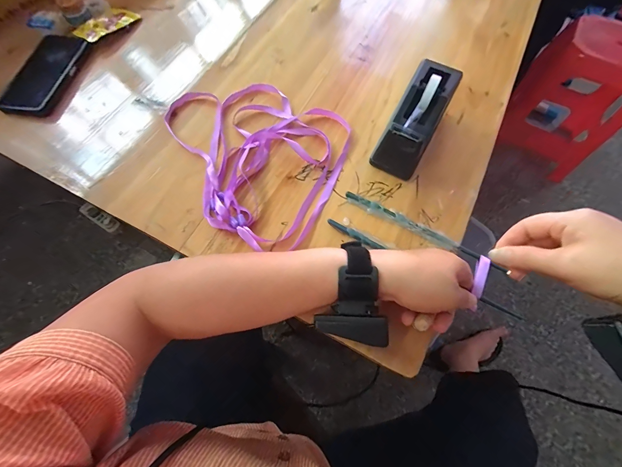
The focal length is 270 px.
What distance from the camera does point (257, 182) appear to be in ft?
1.204

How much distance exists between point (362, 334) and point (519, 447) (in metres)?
0.466

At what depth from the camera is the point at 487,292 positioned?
1.065m

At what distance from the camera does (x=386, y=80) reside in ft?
1.470

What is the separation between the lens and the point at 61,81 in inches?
16.45

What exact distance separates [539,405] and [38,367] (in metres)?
1.296

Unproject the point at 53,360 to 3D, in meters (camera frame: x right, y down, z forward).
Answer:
(-0.182, 0.090, 0.194)

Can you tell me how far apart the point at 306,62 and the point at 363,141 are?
193 mm

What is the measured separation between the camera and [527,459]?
1.525 feet

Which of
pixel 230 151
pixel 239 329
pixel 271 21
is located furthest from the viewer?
pixel 271 21

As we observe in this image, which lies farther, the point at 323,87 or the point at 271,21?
the point at 271,21

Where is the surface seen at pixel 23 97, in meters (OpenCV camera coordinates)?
(-0.528, -0.249, 0.504)

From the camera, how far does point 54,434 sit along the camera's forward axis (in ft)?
0.583

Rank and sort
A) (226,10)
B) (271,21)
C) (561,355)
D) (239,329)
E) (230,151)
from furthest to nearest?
(561,355) → (226,10) → (271,21) → (230,151) → (239,329)

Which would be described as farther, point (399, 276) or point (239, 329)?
point (239, 329)

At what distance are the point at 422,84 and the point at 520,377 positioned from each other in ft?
3.527

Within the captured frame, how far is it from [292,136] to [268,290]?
23.9 centimetres

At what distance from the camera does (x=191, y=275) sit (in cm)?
25.4

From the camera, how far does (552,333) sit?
988 millimetres

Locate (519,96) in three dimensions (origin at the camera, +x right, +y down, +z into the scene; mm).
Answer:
(837, -551, 1104)

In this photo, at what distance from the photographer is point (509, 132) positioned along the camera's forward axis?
123.1 cm

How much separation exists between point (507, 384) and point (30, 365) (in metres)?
0.698

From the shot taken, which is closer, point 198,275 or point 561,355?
point 198,275
